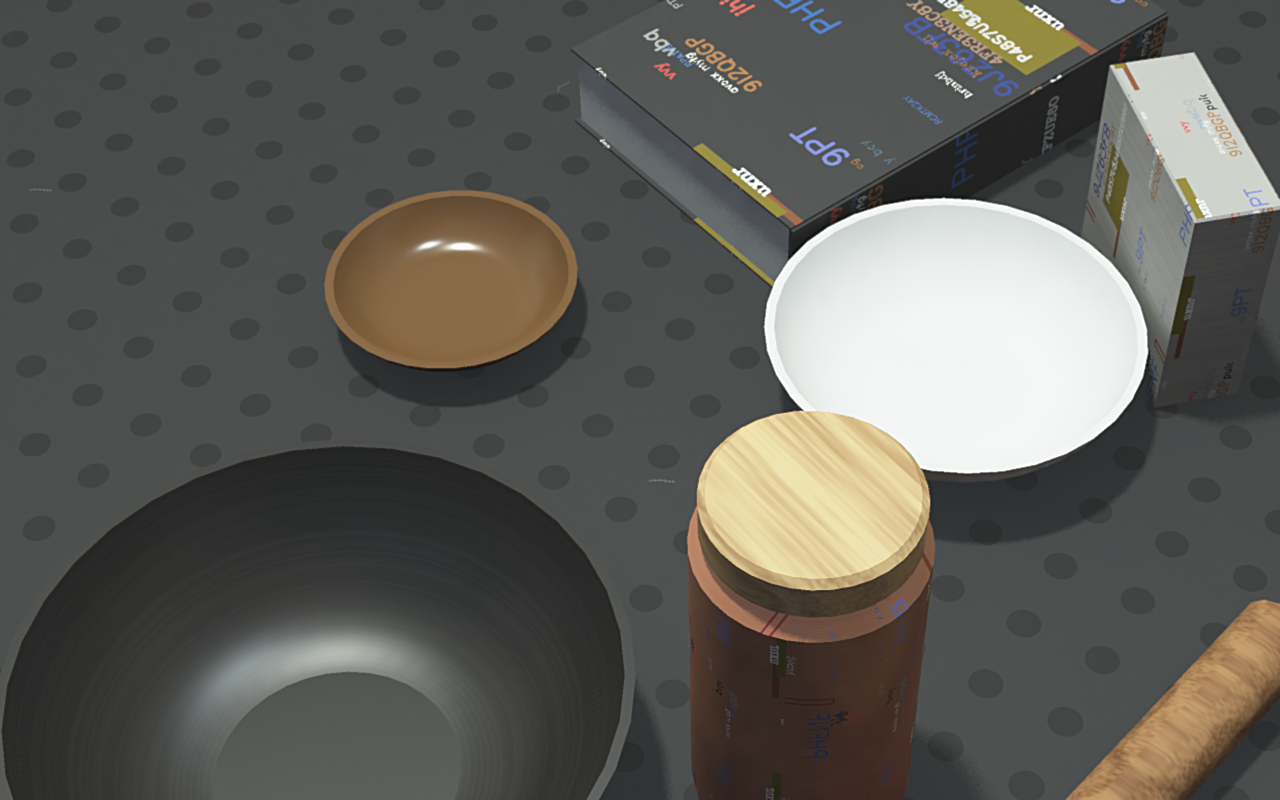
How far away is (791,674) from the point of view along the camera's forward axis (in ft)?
1.828

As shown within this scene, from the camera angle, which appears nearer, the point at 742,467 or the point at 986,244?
the point at 742,467

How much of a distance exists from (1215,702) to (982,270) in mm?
195

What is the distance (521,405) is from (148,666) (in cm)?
15.9

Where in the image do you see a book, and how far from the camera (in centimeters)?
(845,102), 79.4 centimeters

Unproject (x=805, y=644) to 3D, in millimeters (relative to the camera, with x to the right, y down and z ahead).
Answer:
(41, 61, 547)

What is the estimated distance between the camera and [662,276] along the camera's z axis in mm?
787

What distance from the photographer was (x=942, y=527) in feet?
2.320

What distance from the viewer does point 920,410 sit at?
0.736 metres

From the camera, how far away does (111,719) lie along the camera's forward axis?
643 millimetres

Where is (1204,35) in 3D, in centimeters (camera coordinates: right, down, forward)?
(22.2, -14.4, 86.9)

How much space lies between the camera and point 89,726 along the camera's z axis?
2.090ft

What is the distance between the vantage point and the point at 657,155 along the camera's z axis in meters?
0.808

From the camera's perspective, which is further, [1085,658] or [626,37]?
[626,37]

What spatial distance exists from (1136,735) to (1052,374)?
0.157m

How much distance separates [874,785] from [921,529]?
95 millimetres

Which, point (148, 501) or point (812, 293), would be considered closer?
point (148, 501)

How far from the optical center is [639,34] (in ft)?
2.699
